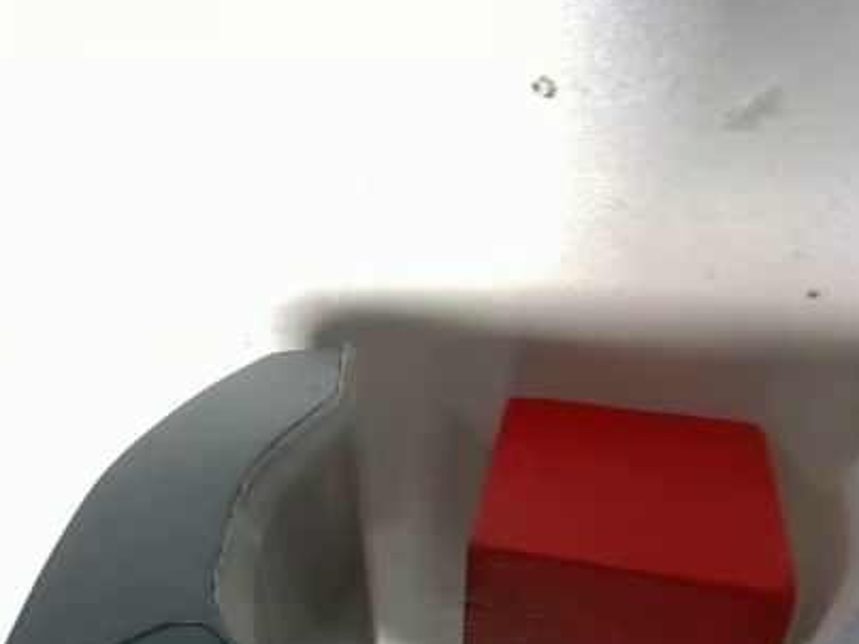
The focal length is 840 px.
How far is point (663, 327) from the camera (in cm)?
12.6
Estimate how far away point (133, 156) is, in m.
0.137
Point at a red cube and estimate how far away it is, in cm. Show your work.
Position in the image: (627, 544)
Opposite edges: (472, 538), (792, 574)
Span in pixels = √((792 − 472)² + (574 − 538)²) = 322 px
True span ≈ 3.9 cm
Distance = focal length × true span / span in pixels = 840 × 3.9 / 322 = 10.2 cm
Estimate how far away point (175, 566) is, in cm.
8.1
